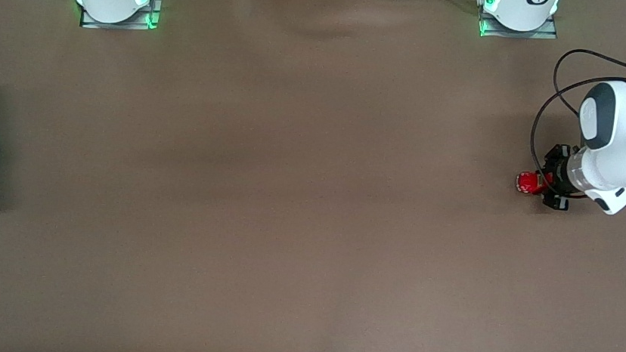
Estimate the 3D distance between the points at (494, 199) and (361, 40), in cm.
50.1
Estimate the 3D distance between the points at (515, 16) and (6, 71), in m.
1.262
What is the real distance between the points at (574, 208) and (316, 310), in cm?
61.7
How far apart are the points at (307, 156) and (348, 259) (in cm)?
25.6
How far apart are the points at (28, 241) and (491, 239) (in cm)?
101.1
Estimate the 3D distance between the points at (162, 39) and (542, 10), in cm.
93.5
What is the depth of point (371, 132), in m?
1.157
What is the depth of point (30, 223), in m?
1.085
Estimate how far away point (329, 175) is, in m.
1.121
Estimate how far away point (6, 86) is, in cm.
120.3
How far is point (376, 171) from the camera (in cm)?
112.7
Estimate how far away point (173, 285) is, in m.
1.044
